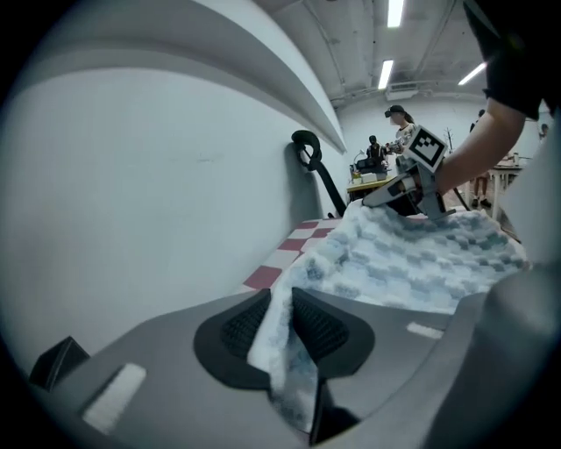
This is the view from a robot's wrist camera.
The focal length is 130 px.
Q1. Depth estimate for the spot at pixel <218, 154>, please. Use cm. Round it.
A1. From the lens, the spot at pixel <218, 154> is about 30 cm away.

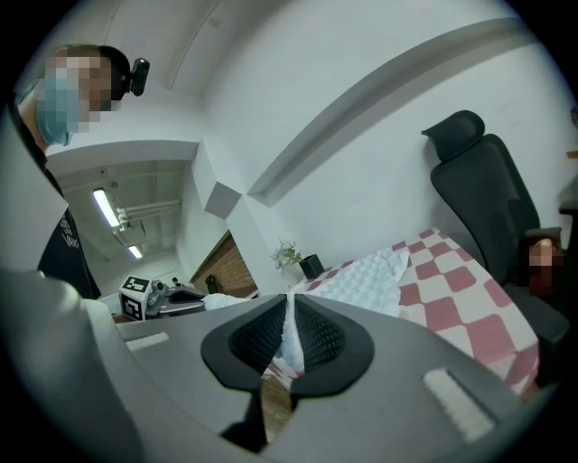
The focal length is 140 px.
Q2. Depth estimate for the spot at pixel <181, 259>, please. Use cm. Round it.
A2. From the lens, the spot at pixel <181, 259> is about 395 cm away.

